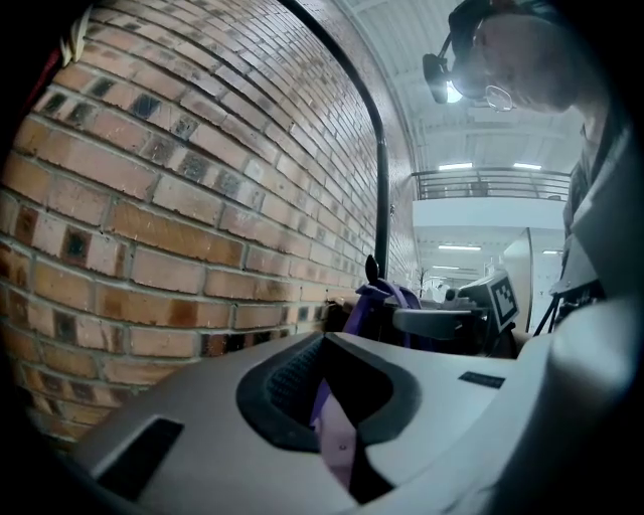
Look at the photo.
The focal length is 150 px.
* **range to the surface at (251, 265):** 300 mm.
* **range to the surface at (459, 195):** 2989 mm.
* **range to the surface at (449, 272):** 4875 mm.
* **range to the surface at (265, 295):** 330 mm.
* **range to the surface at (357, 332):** 212 mm.
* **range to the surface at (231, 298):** 268 mm.
